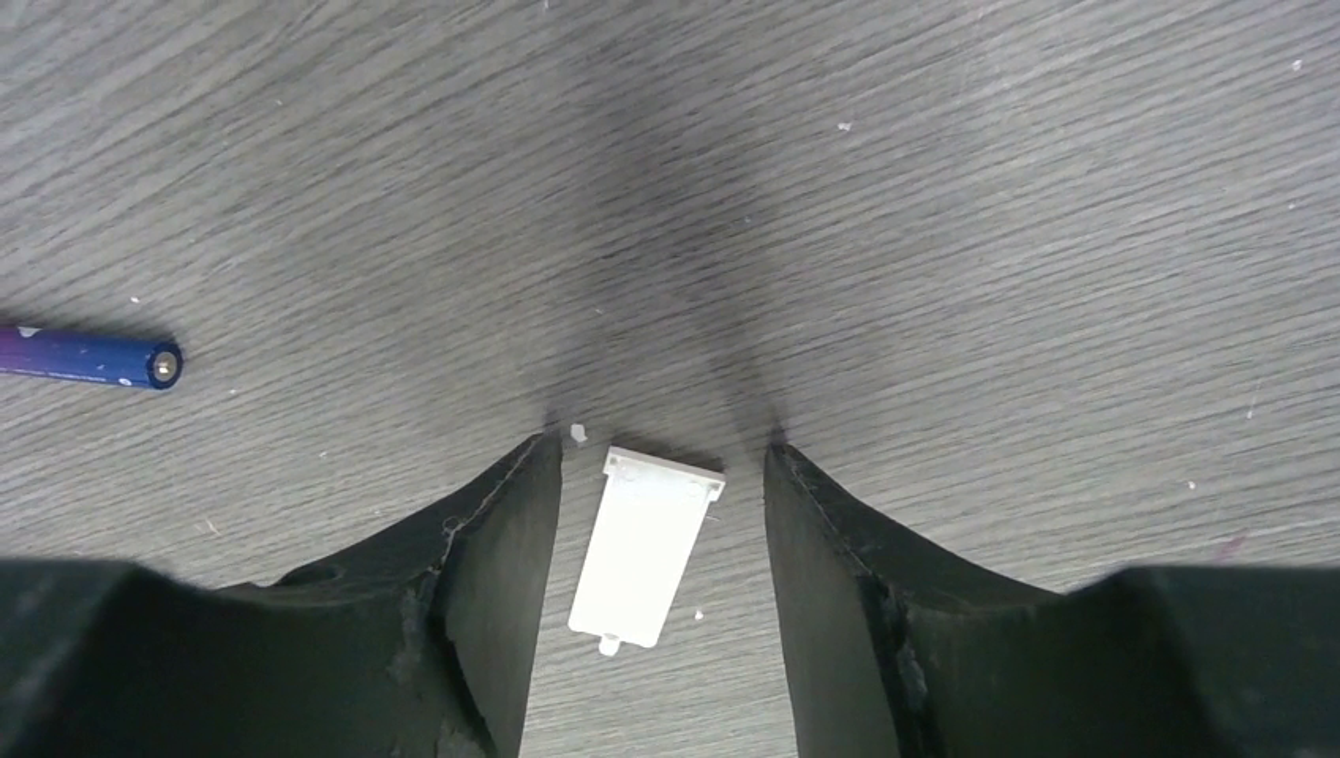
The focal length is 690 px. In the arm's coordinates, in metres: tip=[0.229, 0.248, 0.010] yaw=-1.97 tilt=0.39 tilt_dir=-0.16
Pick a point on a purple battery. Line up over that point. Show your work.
Purple battery: pixel (48, 354)
Where the gripper would land: (661, 451)
Gap right in the image ≈ -0.125 m
Gap up in the image ≈ 0.024 m
Image right, in the arm's axes = (cos(yaw), sin(yaw)) = (cos(-1.97), sin(-1.97)) = (-0.389, -0.921)
Image up, in the arm's axes = (-sin(yaw), cos(yaw)) = (0.921, -0.389)
Move = gap right × image right + gap up × image up = -0.125 × (-0.389, -0.921) + 0.024 × (0.921, -0.389) = (0.071, 0.106) m
New position = tip + move = (0.229, 0.248) + (0.071, 0.106) = (0.300, 0.354) m
Length of the move = √(0.071² + 0.106²) = 0.128 m
Lined up to begin with (within 0.02 m)? 0.128 ≥ 0.02, so no
